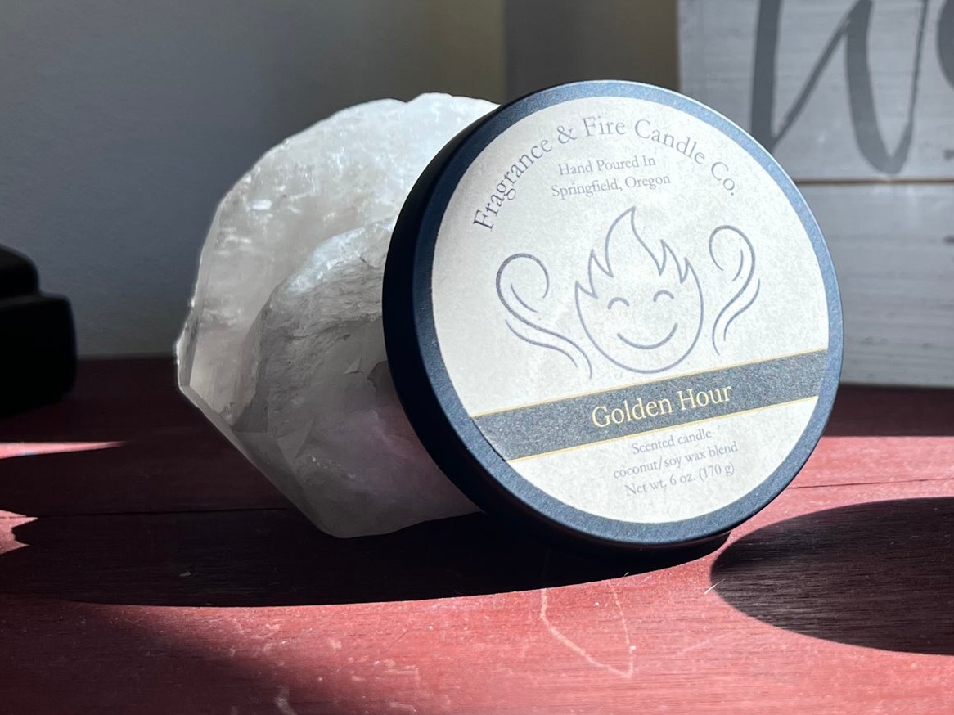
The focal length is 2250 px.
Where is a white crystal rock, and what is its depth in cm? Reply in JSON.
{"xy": [321, 317], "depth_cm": 38.0}
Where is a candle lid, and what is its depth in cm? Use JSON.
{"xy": [611, 317], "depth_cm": 36.8}
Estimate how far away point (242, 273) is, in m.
0.412
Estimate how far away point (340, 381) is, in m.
0.374
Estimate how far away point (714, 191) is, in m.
0.385
